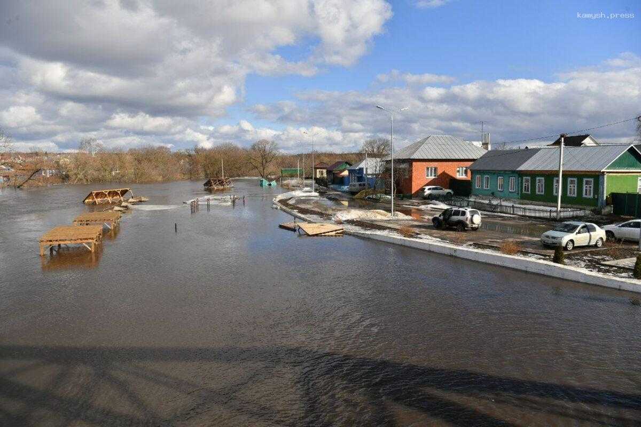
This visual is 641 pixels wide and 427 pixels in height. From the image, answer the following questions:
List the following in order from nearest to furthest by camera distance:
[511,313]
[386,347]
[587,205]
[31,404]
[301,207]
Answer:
1. [31,404]
2. [386,347]
3. [511,313]
4. [587,205]
5. [301,207]

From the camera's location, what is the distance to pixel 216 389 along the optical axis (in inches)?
371

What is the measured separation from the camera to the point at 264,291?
16.5 metres

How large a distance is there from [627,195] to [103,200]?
56446mm

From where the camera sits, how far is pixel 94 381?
9.76m

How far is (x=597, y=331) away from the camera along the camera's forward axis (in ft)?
41.0

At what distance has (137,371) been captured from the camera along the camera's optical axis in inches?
402

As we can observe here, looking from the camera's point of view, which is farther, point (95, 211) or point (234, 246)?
point (95, 211)

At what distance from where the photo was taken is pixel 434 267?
65.9 ft

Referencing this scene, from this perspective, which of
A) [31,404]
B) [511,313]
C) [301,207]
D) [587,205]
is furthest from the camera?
[301,207]

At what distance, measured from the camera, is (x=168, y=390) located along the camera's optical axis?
9.37 meters

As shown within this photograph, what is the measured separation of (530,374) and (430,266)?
10334mm

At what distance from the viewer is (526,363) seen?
10.6m

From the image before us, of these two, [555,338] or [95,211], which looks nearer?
[555,338]

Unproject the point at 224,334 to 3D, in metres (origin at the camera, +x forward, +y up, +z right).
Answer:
(12.41, -3.47, -2.73)

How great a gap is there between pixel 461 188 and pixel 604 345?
3964 cm

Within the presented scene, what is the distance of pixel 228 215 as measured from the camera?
42.3 meters

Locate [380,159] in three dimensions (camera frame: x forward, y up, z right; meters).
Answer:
(66.38, 8.27, 9.08)

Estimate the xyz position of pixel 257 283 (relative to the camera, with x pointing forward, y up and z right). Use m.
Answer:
(17.73, -2.84, -2.56)

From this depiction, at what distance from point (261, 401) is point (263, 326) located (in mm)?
4124

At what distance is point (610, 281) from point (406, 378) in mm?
11014

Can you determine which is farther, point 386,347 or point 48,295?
point 48,295

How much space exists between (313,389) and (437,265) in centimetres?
1235
